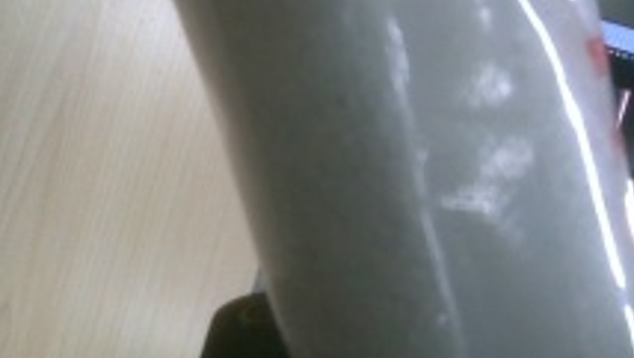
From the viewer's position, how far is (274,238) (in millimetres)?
62

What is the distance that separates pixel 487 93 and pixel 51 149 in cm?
22.3

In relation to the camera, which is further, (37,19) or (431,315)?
(37,19)

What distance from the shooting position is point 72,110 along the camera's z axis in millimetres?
253

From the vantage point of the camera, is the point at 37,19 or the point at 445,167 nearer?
the point at 445,167

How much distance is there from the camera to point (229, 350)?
75 millimetres

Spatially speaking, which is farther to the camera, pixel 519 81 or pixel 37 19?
pixel 37 19

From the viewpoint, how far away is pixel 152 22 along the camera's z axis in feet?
0.913

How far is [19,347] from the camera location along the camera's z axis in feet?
0.876

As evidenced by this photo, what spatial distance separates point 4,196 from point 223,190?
0.154m

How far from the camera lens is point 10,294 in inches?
9.99

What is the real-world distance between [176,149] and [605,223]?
284 millimetres

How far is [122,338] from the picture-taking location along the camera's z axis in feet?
1.091

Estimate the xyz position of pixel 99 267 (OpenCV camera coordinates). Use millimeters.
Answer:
(-92, 38, 298)

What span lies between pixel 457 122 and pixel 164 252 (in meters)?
0.306

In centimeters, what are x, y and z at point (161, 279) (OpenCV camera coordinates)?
(-7.7, 5.1, 34.9)

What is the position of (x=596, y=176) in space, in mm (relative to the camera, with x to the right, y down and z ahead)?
(26, 0, 57)

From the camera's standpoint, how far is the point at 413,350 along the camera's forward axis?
5.8 centimetres

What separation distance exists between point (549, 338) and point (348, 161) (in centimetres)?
2.5

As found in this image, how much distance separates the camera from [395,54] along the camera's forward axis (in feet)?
0.175

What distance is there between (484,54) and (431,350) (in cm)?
2.7
